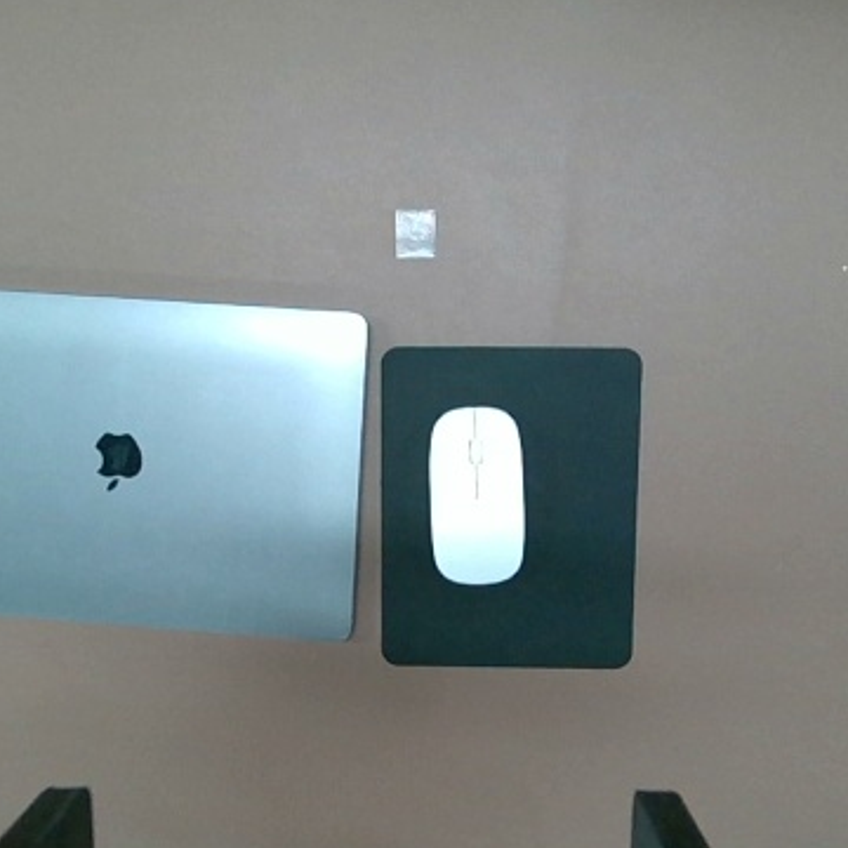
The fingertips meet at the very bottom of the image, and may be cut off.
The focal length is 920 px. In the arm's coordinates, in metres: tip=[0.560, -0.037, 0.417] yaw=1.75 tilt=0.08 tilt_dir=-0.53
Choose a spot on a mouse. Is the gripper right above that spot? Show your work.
Mouse: pixel (474, 439)
Spot straight below the gripper: (440, 466)
Offset right in the picture ≈ 0.021 m
Offset up in the picture ≈ 0.017 m
Picture right, in the arm's axes = (cos(yaw), sin(yaw)) = (cos(1.75), sin(1.75)) = (-0.178, 0.984)
Picture up, in the arm's axes = (-sin(yaw), cos(yaw)) = (-0.984, -0.178)
Move = offset right × picture right + offset up × picture up = 0.021 × (-0.178, 0.984) + 0.017 × (-0.984, -0.178) = (-0.020, 0.018) m
Goal = tip + move = (0.560, -0.037) + (-0.020, 0.018) = (0.540, -0.019) m
Distance to move = √((-0.020)² + 0.018²) = 0.027 m
Lined up (within 0.02 m)? 0.027 ≥ 0.02, so no
